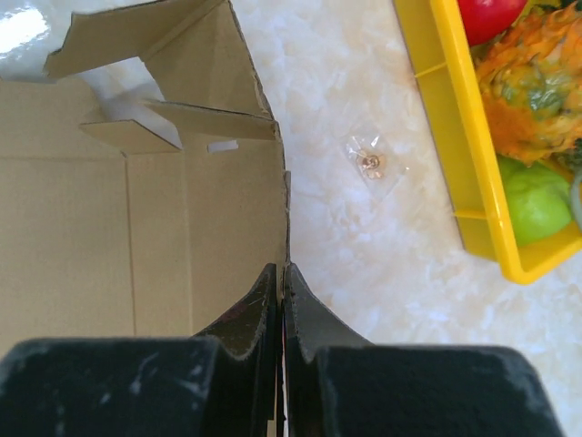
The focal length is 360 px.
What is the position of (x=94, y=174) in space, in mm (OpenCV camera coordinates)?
(-126, -30, 227)

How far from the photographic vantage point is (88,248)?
231mm

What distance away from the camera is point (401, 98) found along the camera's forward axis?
0.985 ft

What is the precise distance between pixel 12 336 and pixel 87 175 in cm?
11.4

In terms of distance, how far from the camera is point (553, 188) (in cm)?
27.7

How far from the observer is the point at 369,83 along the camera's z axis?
0.289m

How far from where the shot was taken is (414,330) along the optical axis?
1.080ft

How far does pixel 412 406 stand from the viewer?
0.030m

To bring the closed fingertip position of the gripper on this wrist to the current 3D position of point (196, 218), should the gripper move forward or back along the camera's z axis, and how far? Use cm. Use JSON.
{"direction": "forward", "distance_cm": 8.4}

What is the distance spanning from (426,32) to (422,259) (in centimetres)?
18.7

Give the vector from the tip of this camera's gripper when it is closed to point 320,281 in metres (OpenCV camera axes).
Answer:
(0.028, 0.029, 0.144)

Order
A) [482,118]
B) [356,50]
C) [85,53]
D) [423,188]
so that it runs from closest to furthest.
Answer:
1. [85,53]
2. [482,118]
3. [356,50]
4. [423,188]

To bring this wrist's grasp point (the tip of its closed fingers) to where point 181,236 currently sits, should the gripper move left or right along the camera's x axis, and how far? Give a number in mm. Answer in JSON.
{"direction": "left", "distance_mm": 71}

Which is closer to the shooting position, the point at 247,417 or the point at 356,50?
the point at 247,417

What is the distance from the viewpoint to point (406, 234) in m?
0.316

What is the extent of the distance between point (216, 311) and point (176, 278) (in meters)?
0.039

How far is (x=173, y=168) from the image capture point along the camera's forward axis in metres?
0.238

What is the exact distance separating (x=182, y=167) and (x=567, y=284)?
1.402ft

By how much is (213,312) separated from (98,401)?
0.211 metres

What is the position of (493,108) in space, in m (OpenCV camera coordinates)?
(0.147, -0.082, 0.255)

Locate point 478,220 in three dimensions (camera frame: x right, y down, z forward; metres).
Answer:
(0.158, -0.001, 0.298)

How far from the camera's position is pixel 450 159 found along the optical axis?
0.301m

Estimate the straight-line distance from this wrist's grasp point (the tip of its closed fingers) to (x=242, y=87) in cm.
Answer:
7.5

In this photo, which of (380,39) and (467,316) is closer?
(380,39)

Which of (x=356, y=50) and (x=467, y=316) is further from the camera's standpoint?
(x=467, y=316)

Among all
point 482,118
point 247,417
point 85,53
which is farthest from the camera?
point 482,118

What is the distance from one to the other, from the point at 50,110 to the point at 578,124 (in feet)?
1.125
